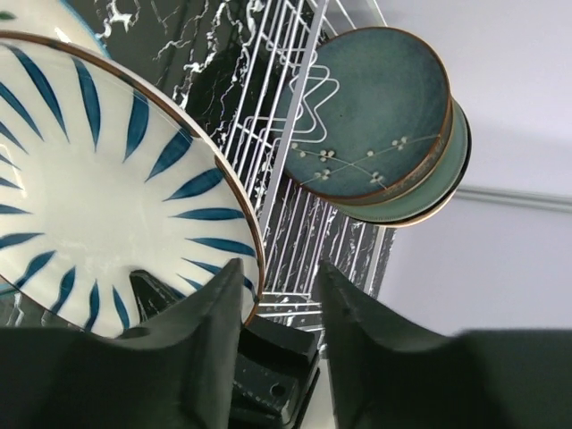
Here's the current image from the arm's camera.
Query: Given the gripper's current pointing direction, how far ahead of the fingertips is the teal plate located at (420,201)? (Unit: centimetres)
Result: About 23.2 cm along the axis.
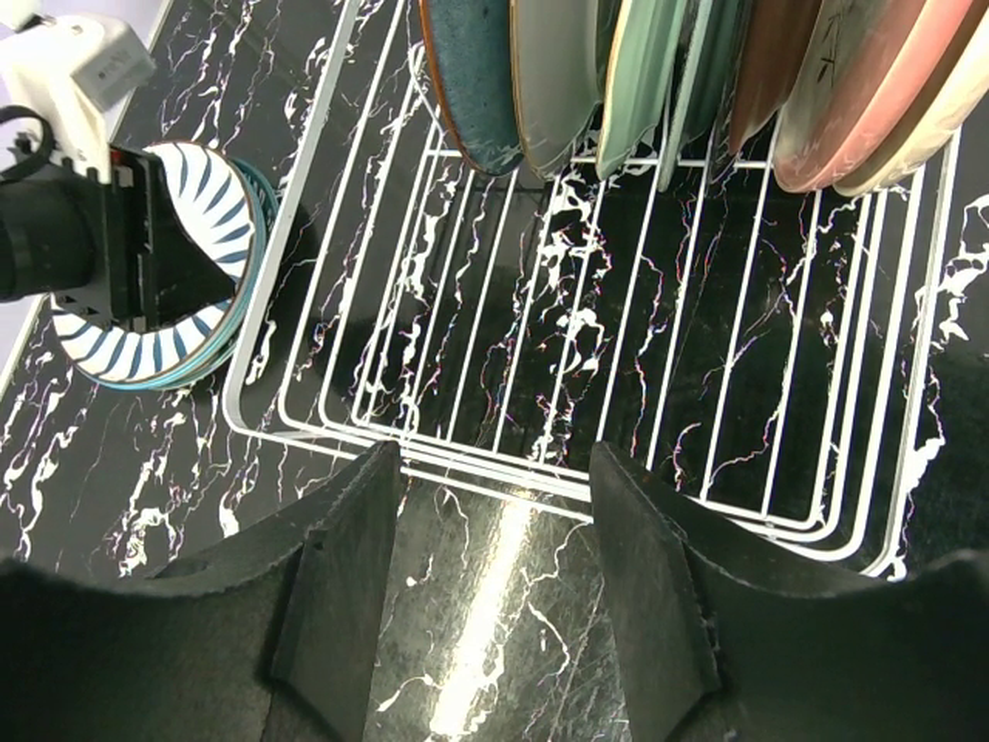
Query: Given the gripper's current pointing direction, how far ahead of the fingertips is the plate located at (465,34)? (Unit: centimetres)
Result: About 18.6 cm along the axis.
